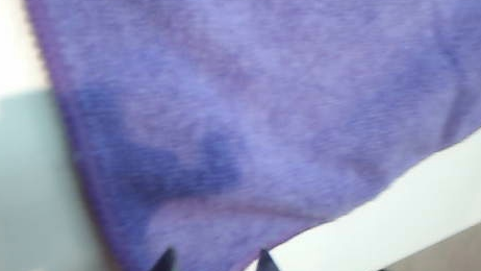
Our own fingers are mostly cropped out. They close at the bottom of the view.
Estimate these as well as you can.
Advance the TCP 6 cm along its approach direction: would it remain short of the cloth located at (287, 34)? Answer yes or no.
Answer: Yes.
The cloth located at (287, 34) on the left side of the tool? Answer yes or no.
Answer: No.
